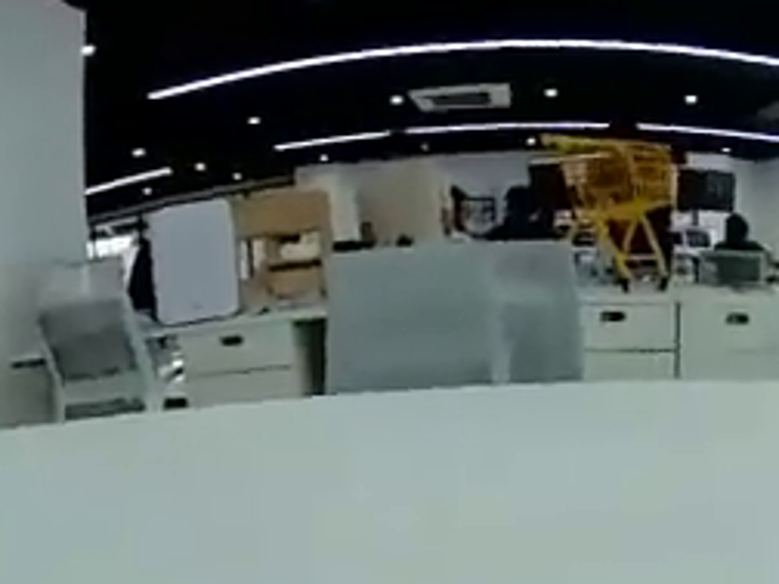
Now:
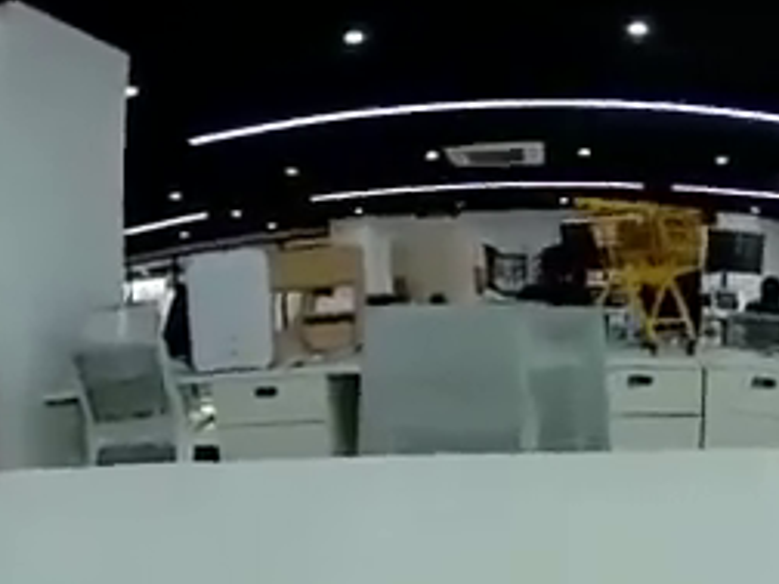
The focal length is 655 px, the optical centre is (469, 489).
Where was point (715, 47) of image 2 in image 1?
out of view
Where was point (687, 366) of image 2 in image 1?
[660, 302]
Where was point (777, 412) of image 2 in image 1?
[753, 348]
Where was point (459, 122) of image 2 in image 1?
[423, 65]
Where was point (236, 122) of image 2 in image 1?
[197, 74]
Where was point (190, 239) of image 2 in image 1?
[153, 195]
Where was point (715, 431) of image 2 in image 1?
[690, 367]
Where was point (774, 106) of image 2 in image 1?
[744, 46]
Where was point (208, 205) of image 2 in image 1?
[171, 160]
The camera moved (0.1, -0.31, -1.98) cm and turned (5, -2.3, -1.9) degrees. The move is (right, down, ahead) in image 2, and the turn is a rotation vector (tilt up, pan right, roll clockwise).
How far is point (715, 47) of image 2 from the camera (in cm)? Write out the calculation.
In image 1: out of view, so can't triangulate
Estimated depth ≈ 336.6 cm
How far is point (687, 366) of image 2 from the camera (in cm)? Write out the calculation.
In image 1: (660, 302)
Lens distortion: too large to triangulate
Estimated depth ≈ 191.4 cm
